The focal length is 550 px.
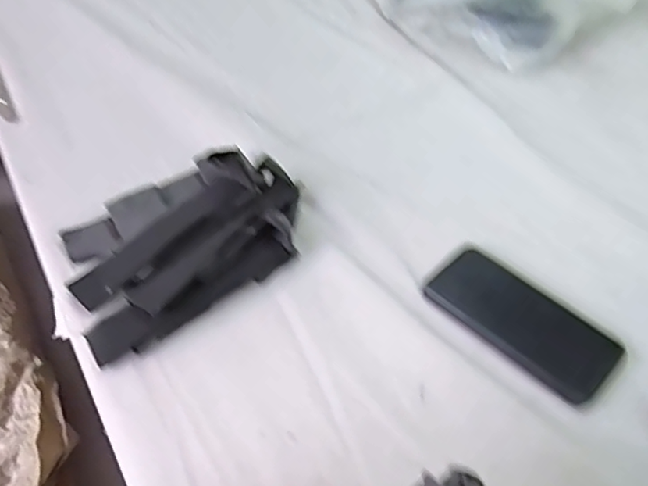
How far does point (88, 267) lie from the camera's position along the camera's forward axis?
0.507 meters

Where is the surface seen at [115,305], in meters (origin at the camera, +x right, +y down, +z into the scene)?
(-0.181, 0.054, 0.478)

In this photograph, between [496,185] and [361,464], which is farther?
[496,185]

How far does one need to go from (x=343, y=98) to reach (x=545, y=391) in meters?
0.412

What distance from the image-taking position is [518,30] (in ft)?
2.533

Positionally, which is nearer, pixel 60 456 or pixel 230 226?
pixel 230 226

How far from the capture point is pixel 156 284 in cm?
48.2

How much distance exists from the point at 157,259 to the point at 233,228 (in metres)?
0.074

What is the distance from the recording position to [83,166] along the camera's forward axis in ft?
2.010

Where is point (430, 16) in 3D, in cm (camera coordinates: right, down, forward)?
(15.6, -33.1, 80.3)

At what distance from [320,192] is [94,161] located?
0.865 ft

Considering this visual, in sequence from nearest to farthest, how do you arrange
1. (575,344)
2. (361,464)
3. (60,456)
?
(361,464) < (575,344) < (60,456)

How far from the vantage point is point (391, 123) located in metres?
0.653

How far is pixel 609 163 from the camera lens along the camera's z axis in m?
0.620

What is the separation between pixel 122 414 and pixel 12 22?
3.254ft

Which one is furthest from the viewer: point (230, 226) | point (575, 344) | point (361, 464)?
point (230, 226)

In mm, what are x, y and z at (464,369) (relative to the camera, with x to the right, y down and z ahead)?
(117, 105, 456)

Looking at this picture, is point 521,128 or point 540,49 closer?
point 521,128

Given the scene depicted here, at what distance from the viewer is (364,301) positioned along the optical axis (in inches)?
19.60

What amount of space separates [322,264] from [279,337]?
0.086m

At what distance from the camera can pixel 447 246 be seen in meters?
0.532

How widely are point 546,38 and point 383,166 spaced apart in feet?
1.128

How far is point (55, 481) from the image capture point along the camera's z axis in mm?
983
